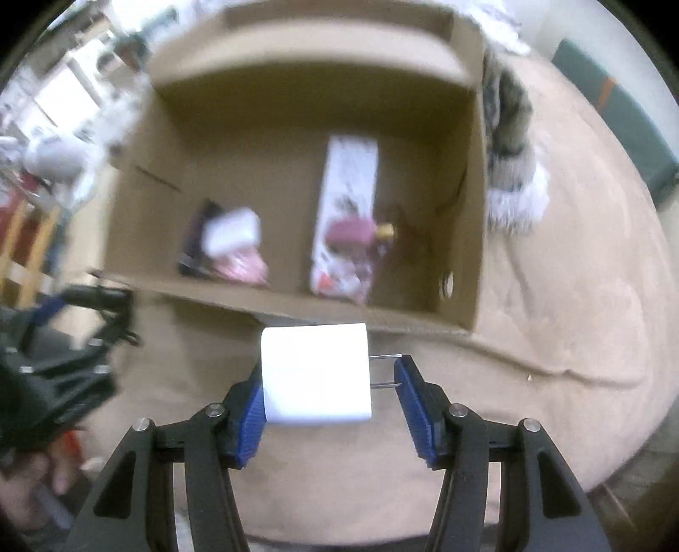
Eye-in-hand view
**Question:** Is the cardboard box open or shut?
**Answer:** open

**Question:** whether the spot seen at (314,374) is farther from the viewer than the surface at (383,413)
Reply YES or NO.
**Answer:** NO

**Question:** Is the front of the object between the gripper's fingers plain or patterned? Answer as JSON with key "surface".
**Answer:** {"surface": "plain"}

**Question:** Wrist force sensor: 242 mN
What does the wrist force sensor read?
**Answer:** The wrist force sensor reads 242 mN.

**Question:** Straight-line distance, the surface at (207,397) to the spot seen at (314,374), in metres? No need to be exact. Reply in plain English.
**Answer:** 0.18 meters or so.

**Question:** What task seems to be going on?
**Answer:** The gripper seems to be moving a white block-like object into or out of a cardboard box.

